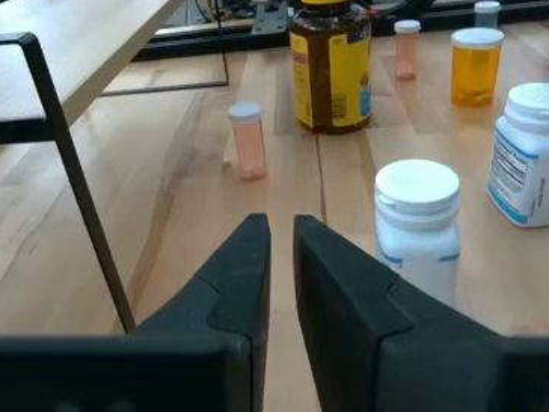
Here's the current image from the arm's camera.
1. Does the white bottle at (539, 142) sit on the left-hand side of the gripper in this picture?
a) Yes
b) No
b
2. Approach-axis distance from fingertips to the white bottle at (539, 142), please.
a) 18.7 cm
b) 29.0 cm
a
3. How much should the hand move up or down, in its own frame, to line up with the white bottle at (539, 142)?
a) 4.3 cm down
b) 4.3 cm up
a
